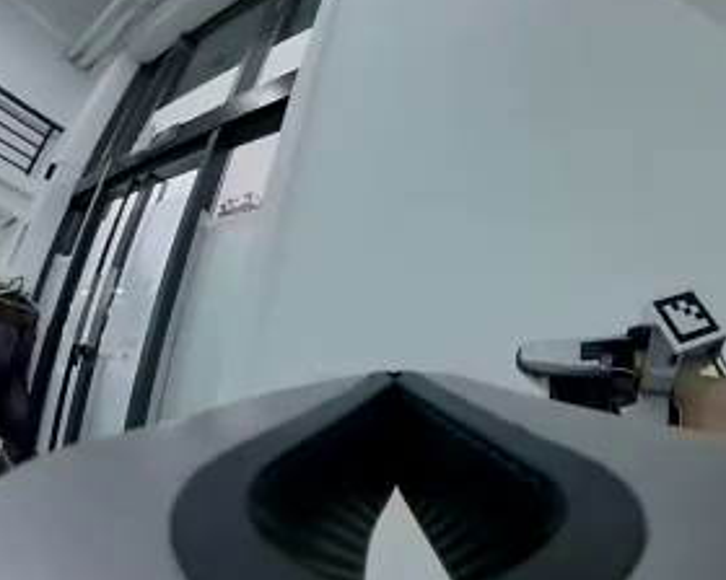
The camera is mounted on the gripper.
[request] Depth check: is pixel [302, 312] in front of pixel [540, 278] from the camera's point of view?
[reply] No
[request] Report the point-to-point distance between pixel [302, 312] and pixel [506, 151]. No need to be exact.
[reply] 2 ft
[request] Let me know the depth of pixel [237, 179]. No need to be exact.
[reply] 7 ft
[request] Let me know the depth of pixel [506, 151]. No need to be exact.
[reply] 3 ft
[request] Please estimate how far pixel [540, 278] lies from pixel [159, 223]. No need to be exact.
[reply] 8 ft
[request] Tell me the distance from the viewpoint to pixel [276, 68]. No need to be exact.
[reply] 8 ft
